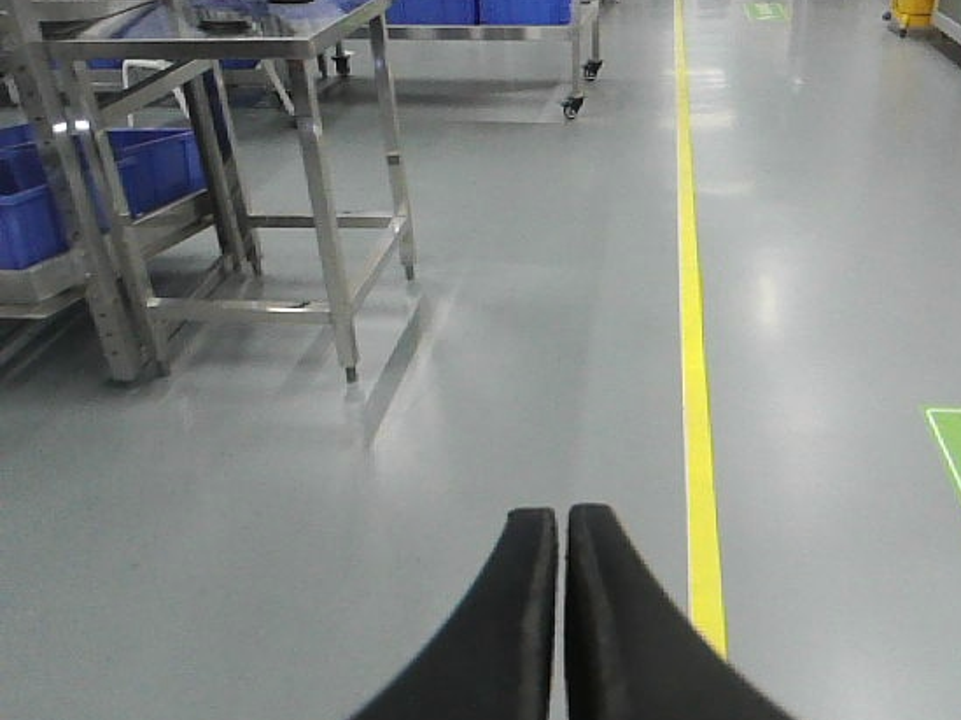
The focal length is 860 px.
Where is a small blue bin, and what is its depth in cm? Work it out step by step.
Pixel: (512, 0)
Edges: (478, 2), (571, 0)
Size in pixels = √((571 - 478)² + (2 - 0)²) = 93 px
True size ≈ 42.2 cm
Distance from the camera = focal length · true size / size in pixels = 860 · 42.2 / 93 = 390.2 cm
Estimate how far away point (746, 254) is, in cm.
261.8
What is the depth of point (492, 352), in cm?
213.6
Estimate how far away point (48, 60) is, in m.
1.703
